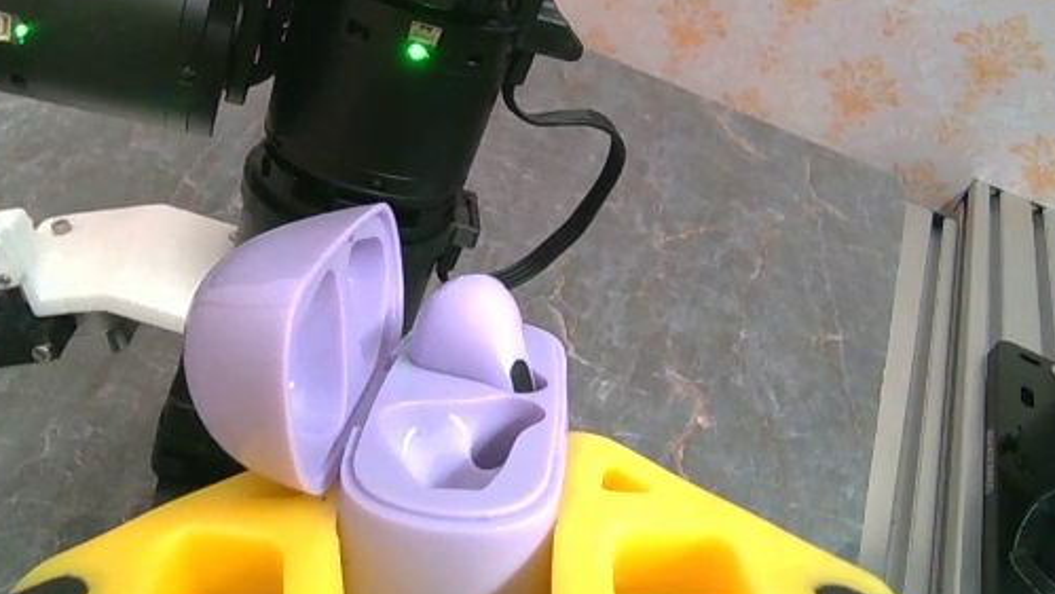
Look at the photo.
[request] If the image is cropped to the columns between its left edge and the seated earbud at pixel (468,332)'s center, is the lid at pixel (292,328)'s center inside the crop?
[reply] Yes
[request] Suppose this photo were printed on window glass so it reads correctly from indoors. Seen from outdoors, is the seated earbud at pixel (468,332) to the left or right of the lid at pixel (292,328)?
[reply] Left
